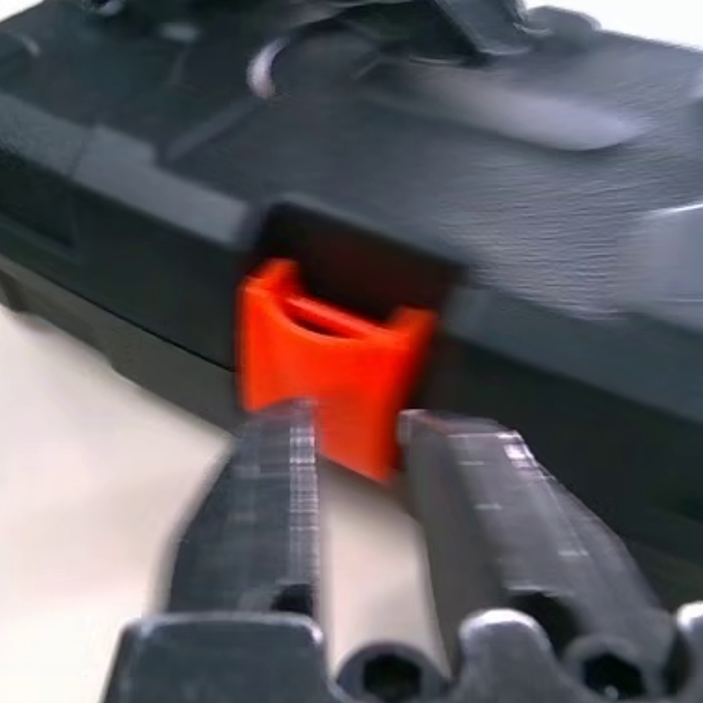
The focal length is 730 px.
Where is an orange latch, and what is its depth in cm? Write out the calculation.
Pixel: (302, 348)
Endpoints: (238, 337), (408, 397)
Size in pixels = sqrt((408 - 238)**2 + (397 - 337)**2) = 180 px
Actual size ~ 3.3 cm
Depth = focal length * actual size / size in pixels = 730 * 3.3 / 180 = 13.4 cm
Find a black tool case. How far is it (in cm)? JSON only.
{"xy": [668, 283], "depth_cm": 11.4}
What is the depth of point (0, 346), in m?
0.183
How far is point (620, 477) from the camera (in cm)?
11.4
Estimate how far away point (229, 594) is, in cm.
6.5
